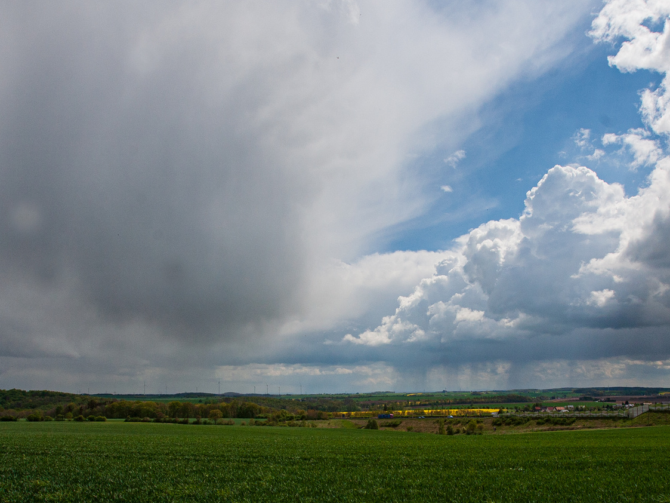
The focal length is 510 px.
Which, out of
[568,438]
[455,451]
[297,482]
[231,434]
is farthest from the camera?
[231,434]

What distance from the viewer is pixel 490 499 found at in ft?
58.3

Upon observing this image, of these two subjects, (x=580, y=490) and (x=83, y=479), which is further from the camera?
(x=83, y=479)

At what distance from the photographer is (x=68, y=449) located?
40607 mm

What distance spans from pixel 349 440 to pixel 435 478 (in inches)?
1305

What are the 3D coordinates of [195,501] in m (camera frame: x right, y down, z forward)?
(-4.72, 8.76, 18.29)

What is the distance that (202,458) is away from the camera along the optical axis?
34572mm

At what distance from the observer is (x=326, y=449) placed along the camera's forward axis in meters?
42.1

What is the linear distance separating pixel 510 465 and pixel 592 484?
791cm

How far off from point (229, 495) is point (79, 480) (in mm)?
8652

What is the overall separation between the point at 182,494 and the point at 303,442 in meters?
33.0

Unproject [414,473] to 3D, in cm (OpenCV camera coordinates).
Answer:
(425, 1123, 2542)

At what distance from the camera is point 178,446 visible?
4538 centimetres

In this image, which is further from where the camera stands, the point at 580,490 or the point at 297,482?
the point at 297,482

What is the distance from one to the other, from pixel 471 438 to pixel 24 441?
51.8 metres

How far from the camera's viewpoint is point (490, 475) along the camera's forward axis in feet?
78.7

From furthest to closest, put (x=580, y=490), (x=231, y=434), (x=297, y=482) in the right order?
(x=231, y=434) > (x=297, y=482) > (x=580, y=490)

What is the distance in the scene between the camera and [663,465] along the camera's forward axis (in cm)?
2710

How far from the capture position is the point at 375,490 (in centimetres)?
2052

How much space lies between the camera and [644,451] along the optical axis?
3482 cm

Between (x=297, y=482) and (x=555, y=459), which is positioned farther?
(x=555, y=459)

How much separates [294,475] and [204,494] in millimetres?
7062

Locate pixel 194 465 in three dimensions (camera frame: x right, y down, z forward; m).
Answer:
(-7.82, 12.28, 29.94)
